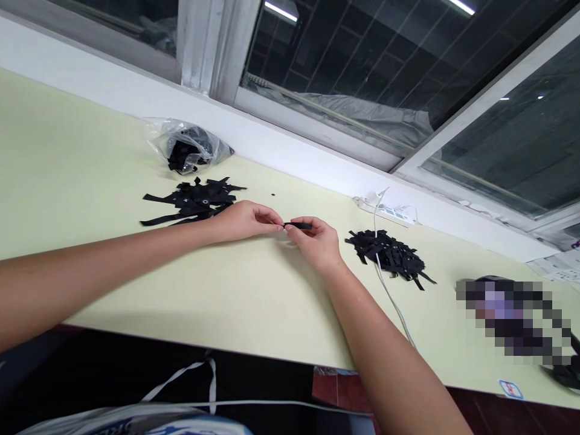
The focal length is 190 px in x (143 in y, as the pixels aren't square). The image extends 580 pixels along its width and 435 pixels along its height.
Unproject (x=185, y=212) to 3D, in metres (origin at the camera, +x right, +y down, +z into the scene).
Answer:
(-0.185, -0.011, 0.355)

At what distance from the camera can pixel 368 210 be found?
65.7cm

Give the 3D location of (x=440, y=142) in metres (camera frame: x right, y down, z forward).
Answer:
(0.480, -0.317, 0.588)

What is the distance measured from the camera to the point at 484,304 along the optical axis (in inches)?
16.49

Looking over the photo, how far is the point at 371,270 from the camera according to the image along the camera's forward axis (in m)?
0.419

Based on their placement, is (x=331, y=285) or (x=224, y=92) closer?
(x=331, y=285)

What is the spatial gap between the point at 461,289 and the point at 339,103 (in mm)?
910

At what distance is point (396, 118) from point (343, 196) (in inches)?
18.06

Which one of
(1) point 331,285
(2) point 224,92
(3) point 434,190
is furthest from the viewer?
(3) point 434,190

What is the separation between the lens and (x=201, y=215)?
36.8cm

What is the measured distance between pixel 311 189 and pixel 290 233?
371 mm

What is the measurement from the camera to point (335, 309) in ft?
0.913

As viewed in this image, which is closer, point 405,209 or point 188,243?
point 188,243

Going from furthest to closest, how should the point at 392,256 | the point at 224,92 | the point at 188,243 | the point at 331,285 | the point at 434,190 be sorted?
1. the point at 434,190
2. the point at 224,92
3. the point at 392,256
4. the point at 331,285
5. the point at 188,243

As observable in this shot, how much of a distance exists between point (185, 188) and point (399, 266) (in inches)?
20.38

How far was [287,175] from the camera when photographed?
0.664 meters

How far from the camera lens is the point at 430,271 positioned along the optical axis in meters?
0.501

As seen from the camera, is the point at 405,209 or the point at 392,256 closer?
the point at 392,256

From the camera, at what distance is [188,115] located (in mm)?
583

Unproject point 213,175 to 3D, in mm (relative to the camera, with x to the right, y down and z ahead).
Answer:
(-187, -138, 489)

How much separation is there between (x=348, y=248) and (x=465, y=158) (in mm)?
1447

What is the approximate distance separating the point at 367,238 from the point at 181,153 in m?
0.536

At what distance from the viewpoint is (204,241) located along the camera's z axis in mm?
264
